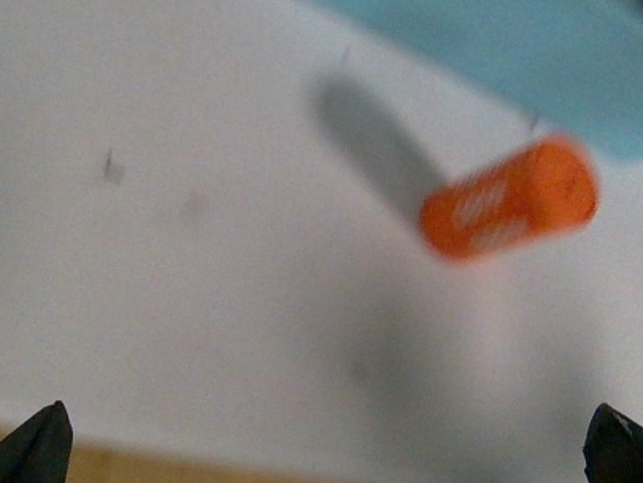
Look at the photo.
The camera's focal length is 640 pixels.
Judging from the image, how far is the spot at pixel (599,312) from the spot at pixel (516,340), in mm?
82 millimeters
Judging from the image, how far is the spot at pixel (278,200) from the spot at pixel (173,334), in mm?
95 millimeters
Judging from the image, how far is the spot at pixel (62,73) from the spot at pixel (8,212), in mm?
76 millimeters
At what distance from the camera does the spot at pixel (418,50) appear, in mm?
392 millimeters
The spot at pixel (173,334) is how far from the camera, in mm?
294 millimeters
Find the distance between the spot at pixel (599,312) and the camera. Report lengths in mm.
447 millimeters
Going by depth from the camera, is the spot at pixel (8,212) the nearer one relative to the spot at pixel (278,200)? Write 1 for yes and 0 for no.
1
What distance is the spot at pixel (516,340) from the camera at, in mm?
402 millimeters
